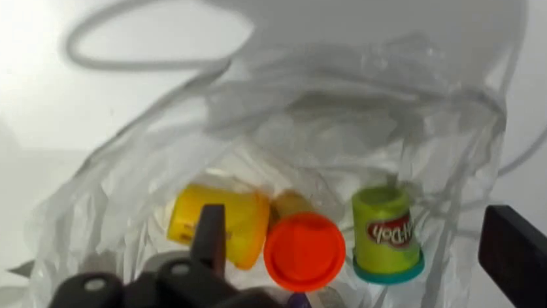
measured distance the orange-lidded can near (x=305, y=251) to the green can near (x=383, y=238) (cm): 6.0
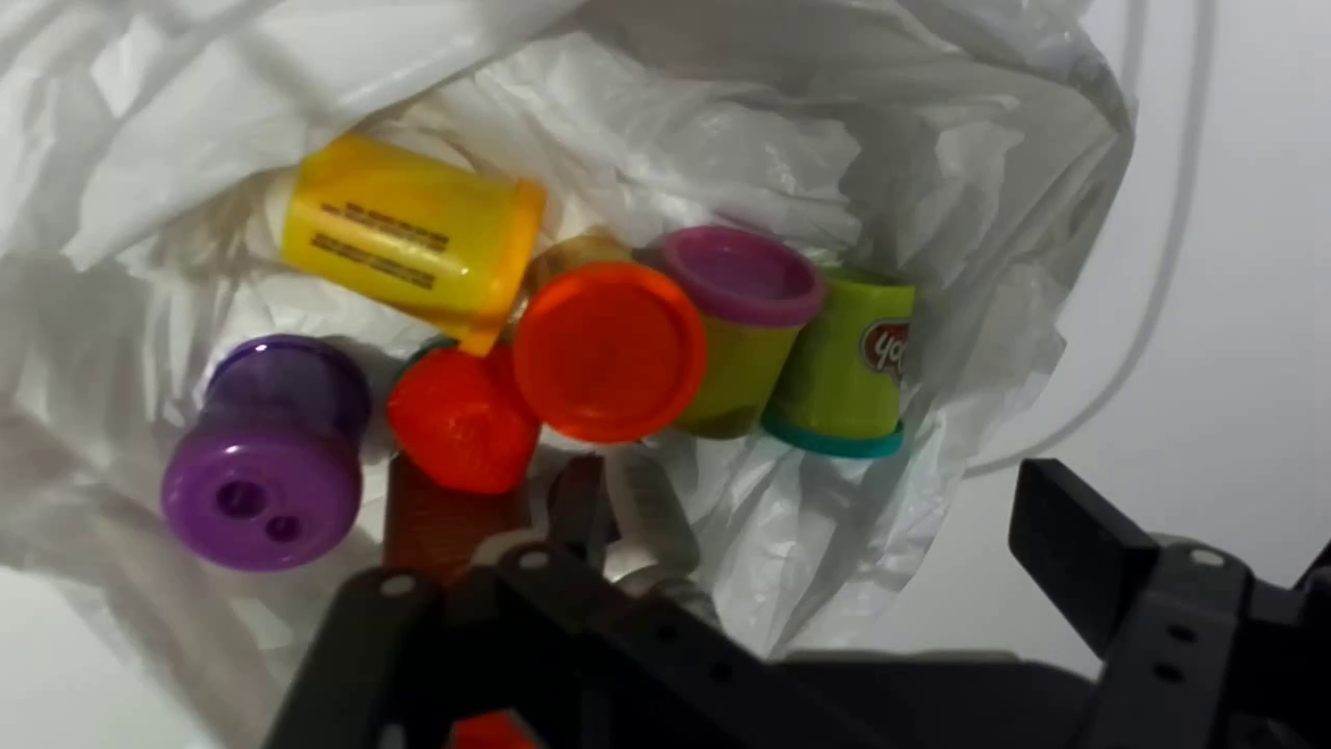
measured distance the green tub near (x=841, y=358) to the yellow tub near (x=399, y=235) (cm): 13.1
